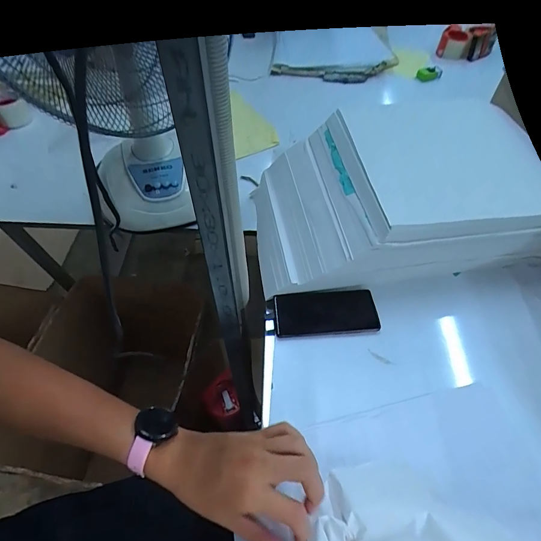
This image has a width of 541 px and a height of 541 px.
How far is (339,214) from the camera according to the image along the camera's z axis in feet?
1.854

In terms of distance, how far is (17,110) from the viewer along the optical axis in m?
0.830

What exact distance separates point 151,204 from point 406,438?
605 mm

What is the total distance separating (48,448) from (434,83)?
1474 millimetres

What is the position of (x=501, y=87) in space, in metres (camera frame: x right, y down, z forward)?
(0.609, -0.482, 0.936)

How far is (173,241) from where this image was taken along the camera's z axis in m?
1.439

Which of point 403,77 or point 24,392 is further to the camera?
point 403,77

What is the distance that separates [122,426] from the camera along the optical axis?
37.9 centimetres

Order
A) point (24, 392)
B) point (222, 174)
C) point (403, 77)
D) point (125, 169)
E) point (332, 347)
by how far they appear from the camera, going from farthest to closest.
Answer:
point (403, 77) > point (125, 169) > point (332, 347) > point (24, 392) > point (222, 174)

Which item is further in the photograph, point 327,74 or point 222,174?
point 327,74

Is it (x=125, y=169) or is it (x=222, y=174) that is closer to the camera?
(x=222, y=174)

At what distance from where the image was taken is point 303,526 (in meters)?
0.340

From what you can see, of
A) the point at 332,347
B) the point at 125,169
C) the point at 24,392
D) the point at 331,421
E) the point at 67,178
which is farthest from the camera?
the point at 67,178

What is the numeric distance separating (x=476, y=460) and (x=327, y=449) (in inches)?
7.41

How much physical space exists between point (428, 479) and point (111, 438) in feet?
1.216

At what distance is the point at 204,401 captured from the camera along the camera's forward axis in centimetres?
100.6

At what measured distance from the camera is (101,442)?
37.8 centimetres

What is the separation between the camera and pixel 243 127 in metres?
0.832

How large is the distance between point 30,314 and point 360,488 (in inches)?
33.86

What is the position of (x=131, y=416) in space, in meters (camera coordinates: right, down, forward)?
(-0.151, 0.159, 0.387)

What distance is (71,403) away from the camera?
1.259 ft

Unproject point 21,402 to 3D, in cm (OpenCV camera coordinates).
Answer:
(-26.6, 14.1, 38.0)

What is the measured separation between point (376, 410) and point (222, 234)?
31.5 cm
